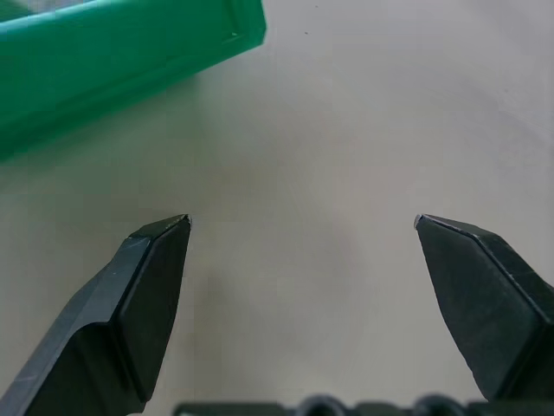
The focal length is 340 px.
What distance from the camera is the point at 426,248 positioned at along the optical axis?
99mm

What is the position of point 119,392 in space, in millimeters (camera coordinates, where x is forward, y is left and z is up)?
(65, 30, -35)

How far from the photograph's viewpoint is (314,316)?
12.3cm

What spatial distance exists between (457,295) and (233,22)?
0.391 ft

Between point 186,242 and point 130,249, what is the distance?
25mm

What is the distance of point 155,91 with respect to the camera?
0.11m

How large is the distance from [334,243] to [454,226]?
58mm

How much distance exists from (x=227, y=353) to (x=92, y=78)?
89mm

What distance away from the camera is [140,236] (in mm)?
79

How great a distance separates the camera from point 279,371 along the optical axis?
0.351 ft

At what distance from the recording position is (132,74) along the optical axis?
0.349 ft

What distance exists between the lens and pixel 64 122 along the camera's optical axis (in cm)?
9.8

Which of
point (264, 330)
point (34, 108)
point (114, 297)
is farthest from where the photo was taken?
point (264, 330)

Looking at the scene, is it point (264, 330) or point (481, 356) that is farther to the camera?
point (264, 330)

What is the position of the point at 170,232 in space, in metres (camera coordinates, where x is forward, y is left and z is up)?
(0.085, 0.026, -0.006)

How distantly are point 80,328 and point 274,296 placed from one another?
0.07 meters

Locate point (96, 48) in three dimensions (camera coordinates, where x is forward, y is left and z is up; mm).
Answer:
(96, 51, 46)

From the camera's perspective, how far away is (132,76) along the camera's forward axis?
4.19 inches

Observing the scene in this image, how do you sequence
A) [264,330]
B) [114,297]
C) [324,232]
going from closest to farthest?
[114,297] < [264,330] < [324,232]

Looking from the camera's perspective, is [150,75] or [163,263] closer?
[163,263]

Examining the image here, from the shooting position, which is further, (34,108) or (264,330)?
(264,330)

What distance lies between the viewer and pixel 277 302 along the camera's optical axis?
0.394 ft
